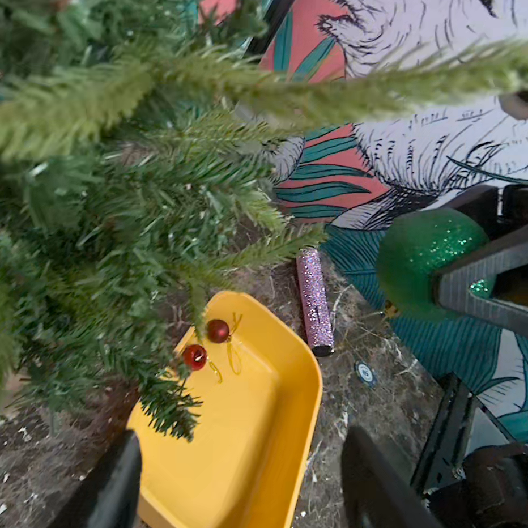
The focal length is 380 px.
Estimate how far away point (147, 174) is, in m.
0.174
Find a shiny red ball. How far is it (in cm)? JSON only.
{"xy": [194, 355], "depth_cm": 43.3}
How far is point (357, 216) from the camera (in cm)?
79.4
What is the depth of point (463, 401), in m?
0.687
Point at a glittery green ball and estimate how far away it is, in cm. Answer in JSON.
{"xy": [428, 237], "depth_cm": 17.5}
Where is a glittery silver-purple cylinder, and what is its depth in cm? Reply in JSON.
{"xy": [311, 279], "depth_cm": 63.2}
